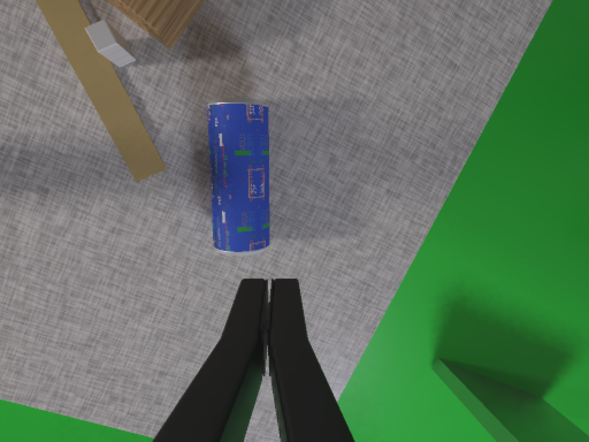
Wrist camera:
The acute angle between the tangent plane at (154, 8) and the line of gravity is 90 deg.
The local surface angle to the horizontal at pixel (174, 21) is 90 deg.
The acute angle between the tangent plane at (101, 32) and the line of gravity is 89 deg.
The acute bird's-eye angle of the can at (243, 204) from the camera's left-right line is 90 deg.
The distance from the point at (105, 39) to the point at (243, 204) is 15.8cm.
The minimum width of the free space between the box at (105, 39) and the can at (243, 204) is 7.3cm.
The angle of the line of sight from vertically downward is 15 deg.
